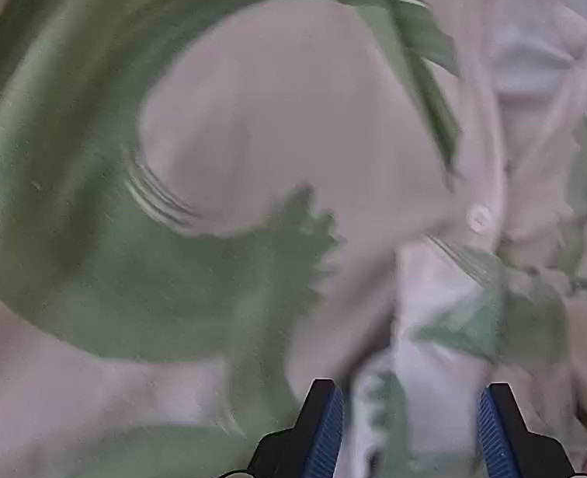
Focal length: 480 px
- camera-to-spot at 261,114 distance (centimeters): 17
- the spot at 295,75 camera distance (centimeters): 17
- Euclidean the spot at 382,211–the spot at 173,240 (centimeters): 9
